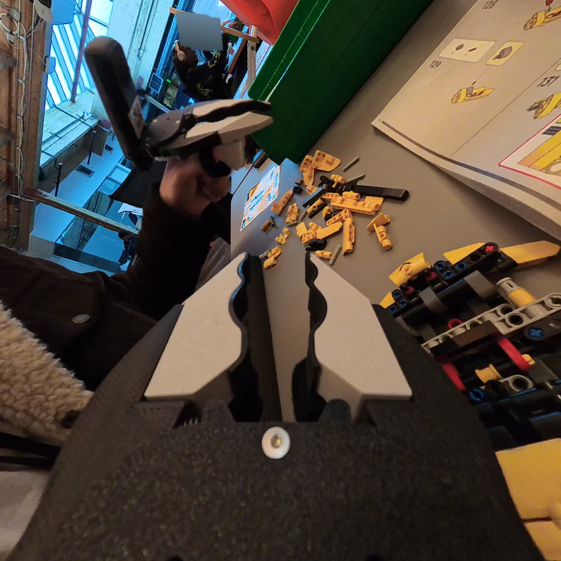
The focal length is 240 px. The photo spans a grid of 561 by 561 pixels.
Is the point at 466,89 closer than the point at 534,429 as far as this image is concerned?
No

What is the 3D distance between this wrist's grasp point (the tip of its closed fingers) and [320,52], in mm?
321

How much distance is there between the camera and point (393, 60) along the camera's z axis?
307 mm

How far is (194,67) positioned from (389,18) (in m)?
2.998

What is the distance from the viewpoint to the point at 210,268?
2927 mm

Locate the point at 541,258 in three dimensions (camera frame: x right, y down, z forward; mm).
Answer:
(143, -12, 129)

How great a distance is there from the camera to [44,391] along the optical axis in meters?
0.215

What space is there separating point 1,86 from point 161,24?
9.647 ft

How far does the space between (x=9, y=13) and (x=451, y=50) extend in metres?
5.757

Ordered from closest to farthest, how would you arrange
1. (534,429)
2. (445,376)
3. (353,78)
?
(445,376) → (534,429) → (353,78)

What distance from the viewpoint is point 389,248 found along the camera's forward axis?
212 mm

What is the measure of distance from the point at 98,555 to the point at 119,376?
1.52 inches

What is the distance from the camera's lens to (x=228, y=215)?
979 millimetres

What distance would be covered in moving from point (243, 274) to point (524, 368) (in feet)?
0.443

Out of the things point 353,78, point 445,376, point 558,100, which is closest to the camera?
point 445,376

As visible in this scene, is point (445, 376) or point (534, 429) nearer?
point (445, 376)

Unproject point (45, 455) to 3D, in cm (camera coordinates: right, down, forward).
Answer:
(-21.2, 15.8, 21.2)

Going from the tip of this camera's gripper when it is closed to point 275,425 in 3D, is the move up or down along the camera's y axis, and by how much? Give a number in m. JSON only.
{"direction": "down", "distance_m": 0.048}

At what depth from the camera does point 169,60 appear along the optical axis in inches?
185.01

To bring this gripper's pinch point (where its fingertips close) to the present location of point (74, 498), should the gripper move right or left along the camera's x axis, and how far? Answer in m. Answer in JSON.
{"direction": "left", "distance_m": 0.039}

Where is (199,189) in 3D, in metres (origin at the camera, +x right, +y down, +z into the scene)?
(-0.120, -0.135, 0.347)

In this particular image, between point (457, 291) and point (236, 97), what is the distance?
64.89 inches

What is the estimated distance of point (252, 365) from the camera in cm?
28.3

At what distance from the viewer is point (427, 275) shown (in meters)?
0.151

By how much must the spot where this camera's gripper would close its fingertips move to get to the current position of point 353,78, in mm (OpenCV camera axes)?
(104, -272, 182)

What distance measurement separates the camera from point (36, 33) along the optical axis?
3316 mm

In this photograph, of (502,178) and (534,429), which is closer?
(534,429)
